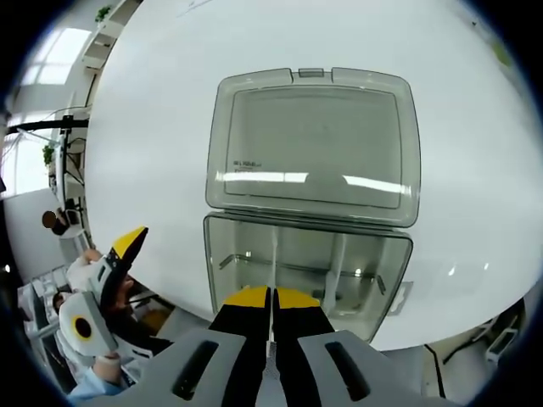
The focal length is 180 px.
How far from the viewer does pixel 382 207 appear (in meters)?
0.111

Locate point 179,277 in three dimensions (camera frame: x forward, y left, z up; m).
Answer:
(0.231, 0.140, -0.106)

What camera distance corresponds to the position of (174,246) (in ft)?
0.722

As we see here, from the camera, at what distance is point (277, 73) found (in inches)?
4.50

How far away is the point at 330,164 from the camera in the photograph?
122 millimetres

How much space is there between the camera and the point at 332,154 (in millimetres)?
121

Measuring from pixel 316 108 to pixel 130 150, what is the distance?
29.8 cm

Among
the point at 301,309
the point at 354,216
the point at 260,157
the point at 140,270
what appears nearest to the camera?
the point at 301,309

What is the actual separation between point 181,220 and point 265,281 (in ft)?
0.417

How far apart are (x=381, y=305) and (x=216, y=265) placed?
153mm

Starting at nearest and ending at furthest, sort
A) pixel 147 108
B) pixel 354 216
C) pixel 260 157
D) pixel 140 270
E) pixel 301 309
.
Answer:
1. pixel 301 309
2. pixel 354 216
3. pixel 260 157
4. pixel 147 108
5. pixel 140 270

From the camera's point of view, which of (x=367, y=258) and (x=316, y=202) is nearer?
(x=316, y=202)

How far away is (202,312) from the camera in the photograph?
232 millimetres

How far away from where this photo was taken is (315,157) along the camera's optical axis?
0.125 meters

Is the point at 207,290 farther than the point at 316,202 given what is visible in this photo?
Yes

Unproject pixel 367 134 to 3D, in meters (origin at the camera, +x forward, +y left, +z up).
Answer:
(0.111, -0.070, 0.054)

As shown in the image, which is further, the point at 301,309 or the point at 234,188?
the point at 234,188

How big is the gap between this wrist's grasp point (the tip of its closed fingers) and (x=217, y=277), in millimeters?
64

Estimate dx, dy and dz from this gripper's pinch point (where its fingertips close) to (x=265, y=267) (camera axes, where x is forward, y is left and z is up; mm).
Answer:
(54, 11, -1)

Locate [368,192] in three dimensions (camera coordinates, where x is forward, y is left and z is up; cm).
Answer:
(11.5, -6.9, 1.0)

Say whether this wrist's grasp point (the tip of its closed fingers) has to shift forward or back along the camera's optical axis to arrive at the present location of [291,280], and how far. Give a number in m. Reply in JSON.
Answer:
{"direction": "forward", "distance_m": 0.048}

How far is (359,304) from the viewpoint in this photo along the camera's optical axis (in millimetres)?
155

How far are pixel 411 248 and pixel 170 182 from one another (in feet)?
0.848

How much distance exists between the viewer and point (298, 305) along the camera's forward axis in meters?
0.084

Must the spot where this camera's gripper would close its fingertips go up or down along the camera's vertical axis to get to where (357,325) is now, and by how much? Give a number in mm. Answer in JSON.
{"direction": "down", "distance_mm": 78}

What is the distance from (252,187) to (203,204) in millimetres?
82

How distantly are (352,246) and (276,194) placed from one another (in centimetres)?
8.5
